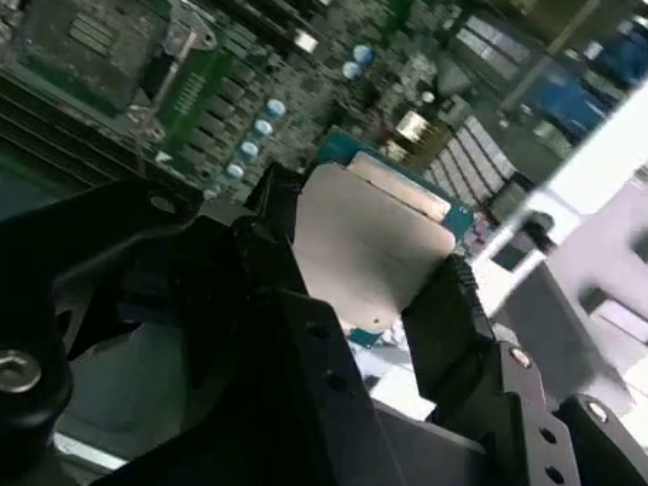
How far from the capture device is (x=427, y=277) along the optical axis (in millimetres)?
156

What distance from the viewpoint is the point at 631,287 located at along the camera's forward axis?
1.169 ft

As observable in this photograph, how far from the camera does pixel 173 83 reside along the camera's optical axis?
28.9 centimetres

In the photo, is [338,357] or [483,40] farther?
[483,40]

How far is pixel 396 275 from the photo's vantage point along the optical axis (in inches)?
6.10

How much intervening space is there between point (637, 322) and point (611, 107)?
0.27 metres

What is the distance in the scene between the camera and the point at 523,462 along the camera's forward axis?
0.08 m

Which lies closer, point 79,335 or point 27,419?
point 27,419

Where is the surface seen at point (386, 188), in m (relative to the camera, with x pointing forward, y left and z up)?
(0.145, -0.016, 0.014)

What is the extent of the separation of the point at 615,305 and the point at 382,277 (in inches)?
10.34

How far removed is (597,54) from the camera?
0.558 feet

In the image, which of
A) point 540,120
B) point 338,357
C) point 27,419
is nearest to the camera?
point 27,419

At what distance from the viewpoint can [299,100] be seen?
296 mm

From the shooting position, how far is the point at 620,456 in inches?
3.98

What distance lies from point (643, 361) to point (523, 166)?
284 millimetres

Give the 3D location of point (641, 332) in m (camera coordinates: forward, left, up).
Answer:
(0.366, -0.209, -0.059)

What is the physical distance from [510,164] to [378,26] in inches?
4.73
